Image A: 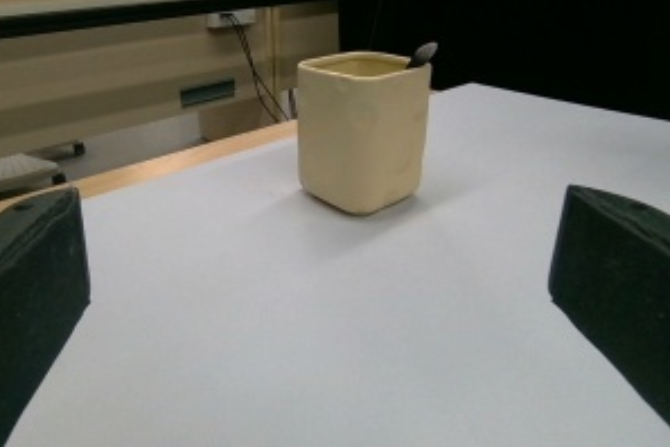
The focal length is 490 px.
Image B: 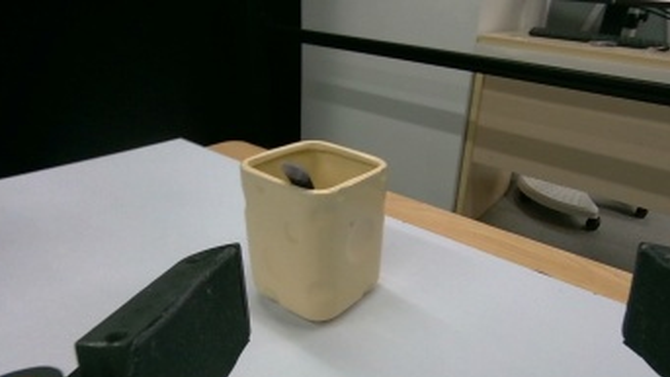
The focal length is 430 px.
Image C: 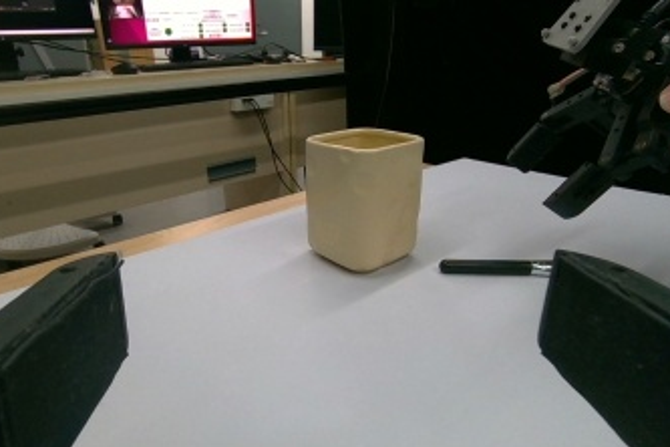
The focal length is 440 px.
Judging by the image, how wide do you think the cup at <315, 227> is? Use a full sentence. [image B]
To fit around the cup at <315, 227>, the fingers should spread 3.8 inches.
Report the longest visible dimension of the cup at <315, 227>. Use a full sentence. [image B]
Lengthwise, the cup at <315, 227> comes in at around 5.4 inches.
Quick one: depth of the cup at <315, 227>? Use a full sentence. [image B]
Looking through the camera, the cup at <315, 227> is about 10.4 inches away.
